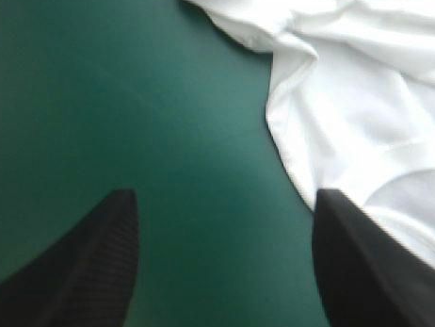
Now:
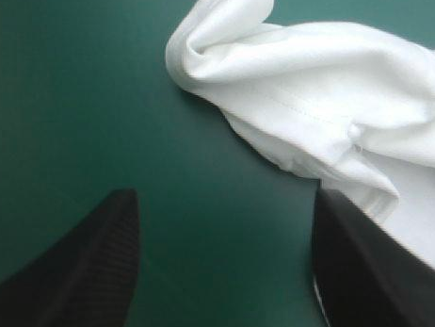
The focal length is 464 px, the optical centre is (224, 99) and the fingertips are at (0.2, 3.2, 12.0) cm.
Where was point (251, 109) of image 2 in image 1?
[225, 7]
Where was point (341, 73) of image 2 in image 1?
out of view
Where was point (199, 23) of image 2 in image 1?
out of view
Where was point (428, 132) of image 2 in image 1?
[339, 19]
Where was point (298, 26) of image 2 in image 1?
out of view
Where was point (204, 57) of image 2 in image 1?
out of view
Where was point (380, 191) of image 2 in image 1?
[307, 55]
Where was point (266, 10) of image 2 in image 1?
out of view
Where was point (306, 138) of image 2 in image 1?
[259, 20]
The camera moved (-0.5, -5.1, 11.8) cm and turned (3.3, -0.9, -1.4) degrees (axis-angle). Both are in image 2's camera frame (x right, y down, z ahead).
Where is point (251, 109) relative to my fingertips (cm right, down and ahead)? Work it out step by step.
Same point in image 1: (225, 7)
Lens distortion: small
With the camera's turn undone = (225, 7) rotated by (-3.3, 0.9, 1.4) degrees = (234, 35)
Parallax in y = 35 - 109 = -74 px
Pixels from centre = 35 - 99 = -64 px
Depth = (focal length * move down - pixels from centre * move ahead) / parallax = (464 * (-5.1) - (-64) * 11.8) / (-74) = (-2366.4 - (-755.2)) / (-74) = -1611.2 / (-74) = 21.8 cm
Right of the camera = (x - centre x) * depth / focal length = (251 - 224) * 21.8 / 464 = 1.3 cm
Down from the camera = (y - centre y) * depth / focal length = (109 - 99) * 21.8 / 464 = 0.5 cm
Offset = (right, down, depth) - fingertips = (1.3, 0.5, 21.8) - (0.2, 3.2, 12.0) = (1.1, -2.7, 9.8) cm
Between the fingers? no
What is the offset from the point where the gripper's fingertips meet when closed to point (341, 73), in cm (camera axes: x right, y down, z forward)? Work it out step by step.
Same point in image 1: out of view, so can't triangulate
Depth ≈ 20.9 cm
Right of the camera = (x - centre x) * depth / focal length = (341 - 224) * 20.9 / 464 = 5.3 cm
Down from the camera = (y - centre y) * depth / focal length = (73 - 99) * 20.9 / 464 = -1.2 cm
Offset = (right, down, depth) - fingertips = (5.3, -1.2, 20.9) - (0.2, 3.2, 12.0) = (5.1, -4.4, 8.9) cm
Between the fingers? no
